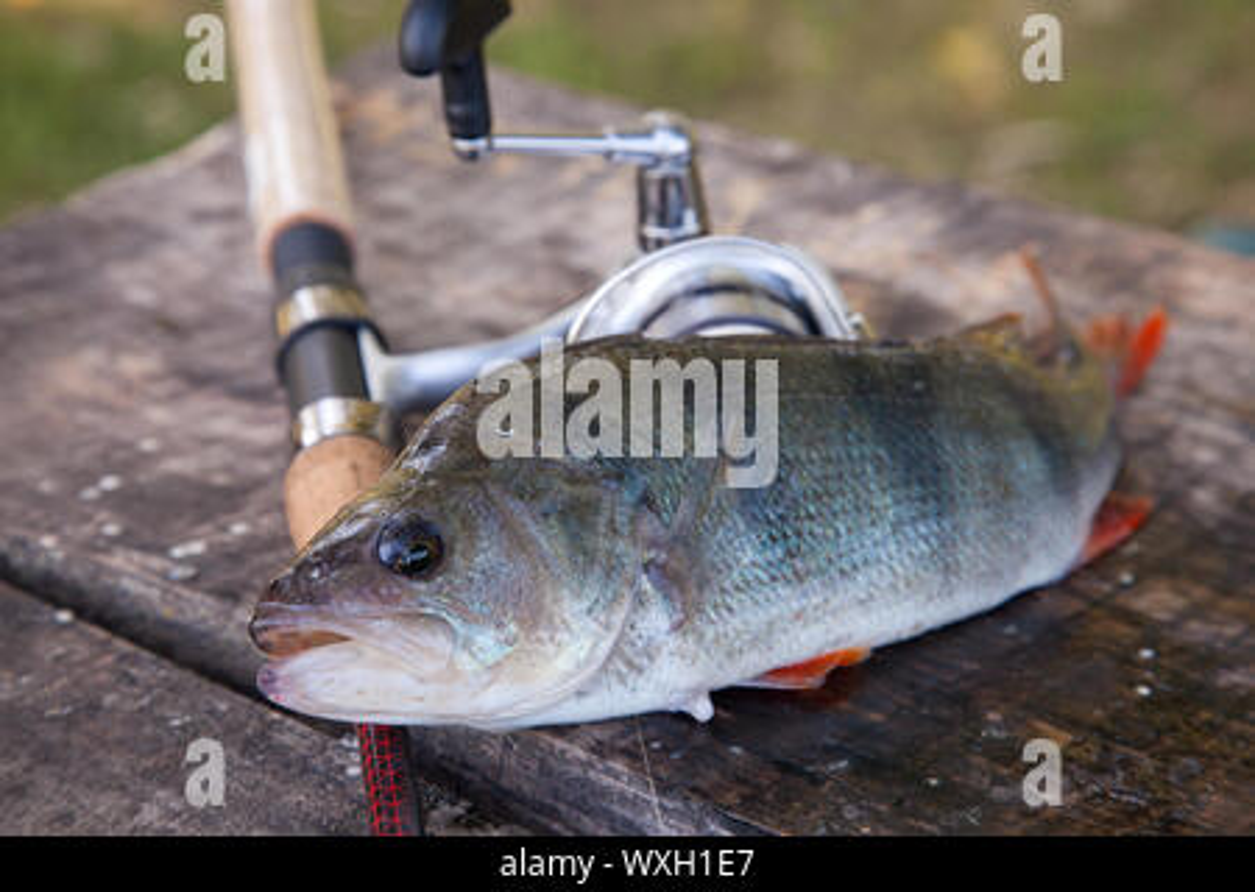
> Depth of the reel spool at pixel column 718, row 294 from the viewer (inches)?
17.1
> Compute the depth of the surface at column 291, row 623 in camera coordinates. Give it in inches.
14.1
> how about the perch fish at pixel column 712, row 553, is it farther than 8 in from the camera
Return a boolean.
True
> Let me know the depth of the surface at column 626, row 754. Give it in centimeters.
39.3
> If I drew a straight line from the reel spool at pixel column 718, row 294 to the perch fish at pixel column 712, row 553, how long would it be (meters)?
0.068
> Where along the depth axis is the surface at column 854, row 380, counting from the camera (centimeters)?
41.2
